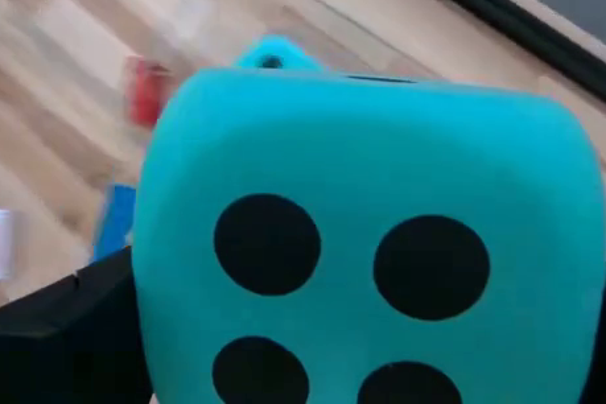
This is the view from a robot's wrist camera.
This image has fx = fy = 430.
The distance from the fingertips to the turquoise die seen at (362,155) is 5.0 cm.
